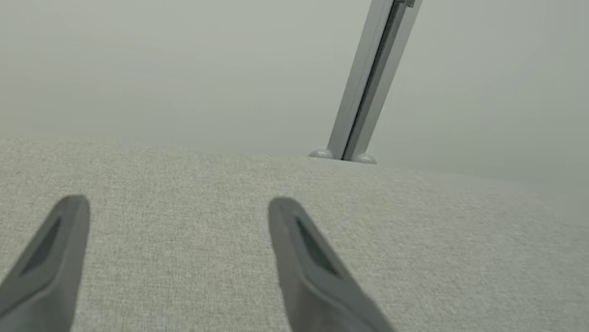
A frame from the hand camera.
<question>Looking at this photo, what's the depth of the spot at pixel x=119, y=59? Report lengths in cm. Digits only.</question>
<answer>65.5</answer>
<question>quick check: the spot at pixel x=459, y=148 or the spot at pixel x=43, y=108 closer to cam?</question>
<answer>spot at pixel x=43, y=108</answer>
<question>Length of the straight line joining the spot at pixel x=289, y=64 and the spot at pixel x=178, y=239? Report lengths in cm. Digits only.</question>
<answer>46.5</answer>
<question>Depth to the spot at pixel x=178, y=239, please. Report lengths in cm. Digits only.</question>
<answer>28.9</answer>
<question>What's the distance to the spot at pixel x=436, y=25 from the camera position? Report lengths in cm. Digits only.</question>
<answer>72.1</answer>
